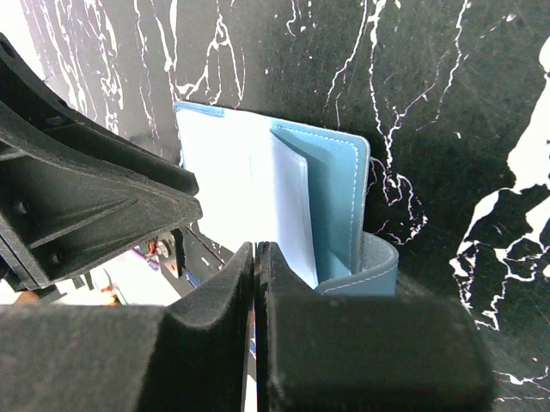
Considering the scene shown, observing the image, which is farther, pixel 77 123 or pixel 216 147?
pixel 216 147

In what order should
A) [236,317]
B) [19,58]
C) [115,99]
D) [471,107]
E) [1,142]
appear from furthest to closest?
[115,99]
[19,58]
[1,142]
[471,107]
[236,317]

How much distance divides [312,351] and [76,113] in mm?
190

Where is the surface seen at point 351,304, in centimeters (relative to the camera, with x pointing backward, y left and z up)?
(-3.4, -0.8, -1.0)

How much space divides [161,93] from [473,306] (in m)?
0.251

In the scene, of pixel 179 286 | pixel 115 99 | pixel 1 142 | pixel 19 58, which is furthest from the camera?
pixel 179 286

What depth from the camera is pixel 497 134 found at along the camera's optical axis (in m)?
0.101

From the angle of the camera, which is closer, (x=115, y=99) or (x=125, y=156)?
(x=125, y=156)

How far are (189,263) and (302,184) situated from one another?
9.02 inches

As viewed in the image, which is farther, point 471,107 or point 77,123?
point 77,123

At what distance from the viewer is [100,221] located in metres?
0.165

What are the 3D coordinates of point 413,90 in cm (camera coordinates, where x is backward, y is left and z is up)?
(-11.4, -4.7, 4.0)

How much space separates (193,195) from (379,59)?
0.422 feet

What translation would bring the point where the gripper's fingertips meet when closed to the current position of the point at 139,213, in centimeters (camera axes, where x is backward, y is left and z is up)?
(-2.1, 6.0, 1.5)

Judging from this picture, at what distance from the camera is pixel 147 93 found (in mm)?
261

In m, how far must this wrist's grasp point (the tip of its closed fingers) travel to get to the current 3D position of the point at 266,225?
0.047

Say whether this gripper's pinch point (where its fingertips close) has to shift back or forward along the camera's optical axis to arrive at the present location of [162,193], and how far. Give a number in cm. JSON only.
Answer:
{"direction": "forward", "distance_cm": 2.0}

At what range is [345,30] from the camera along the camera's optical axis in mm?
123

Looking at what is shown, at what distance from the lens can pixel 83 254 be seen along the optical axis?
167 mm

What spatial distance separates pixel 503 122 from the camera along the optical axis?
9.9 cm

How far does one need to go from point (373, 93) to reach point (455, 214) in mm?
53

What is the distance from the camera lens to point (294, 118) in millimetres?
159

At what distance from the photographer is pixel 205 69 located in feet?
0.638

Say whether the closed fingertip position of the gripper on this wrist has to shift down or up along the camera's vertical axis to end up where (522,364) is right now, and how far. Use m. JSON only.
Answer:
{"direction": "down", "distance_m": 0.040}

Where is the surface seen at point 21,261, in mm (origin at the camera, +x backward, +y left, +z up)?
(-146, 111, -23)

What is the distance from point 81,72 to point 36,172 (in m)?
0.274

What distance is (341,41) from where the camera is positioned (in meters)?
0.126
